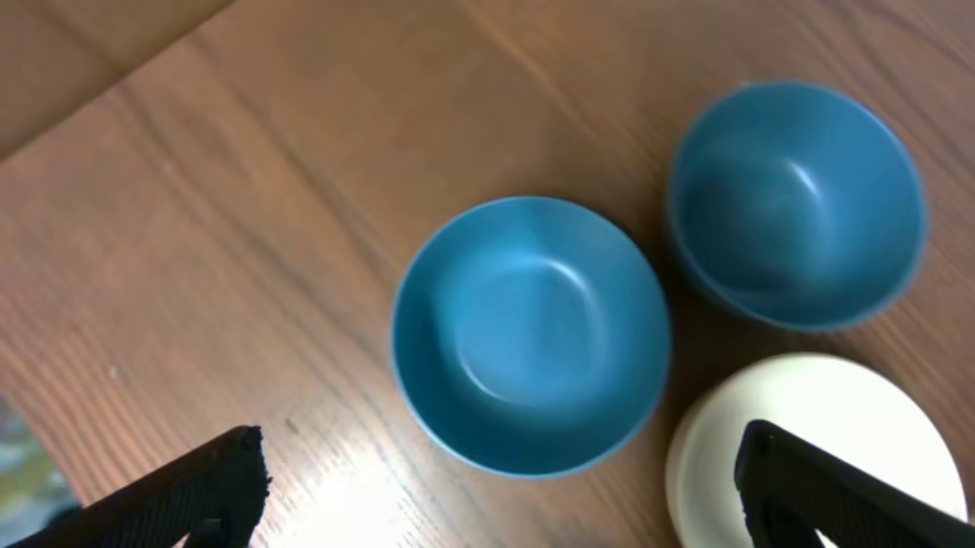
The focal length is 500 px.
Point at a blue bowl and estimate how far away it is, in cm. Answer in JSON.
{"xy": [533, 328], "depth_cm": 35.9}
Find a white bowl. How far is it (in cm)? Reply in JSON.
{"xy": [814, 393], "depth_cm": 32.3}
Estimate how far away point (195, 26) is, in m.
0.406
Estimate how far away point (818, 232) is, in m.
0.378
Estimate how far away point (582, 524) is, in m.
0.337
